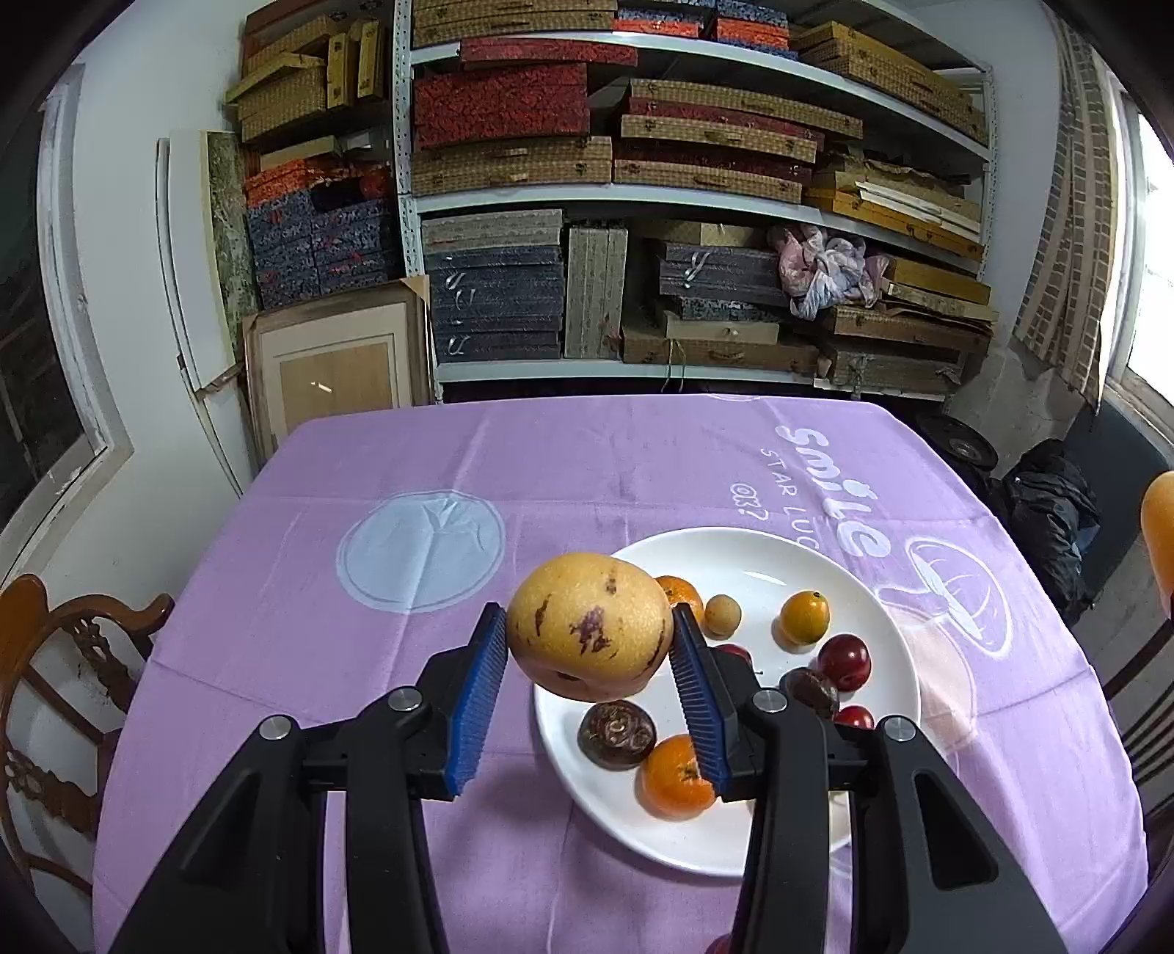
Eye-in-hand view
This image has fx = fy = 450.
What depth does the camera see the small tan fruit @ (x=588, y=621) at? Write numbers in words.
Answer:
ten centimetres
Does the small tan fruit @ (x=588, y=621) measure wider than 2 centimetres across?
Answer:
yep
I'd like the distance from the camera to the white plate. Write numbers in words.
Answer:
thirty-four centimetres
Estimate the distance that separates the small tan fruit @ (x=588, y=621) and the white plate @ (x=756, y=568). Write numbers in words.
Answer:
twenty-eight centimetres
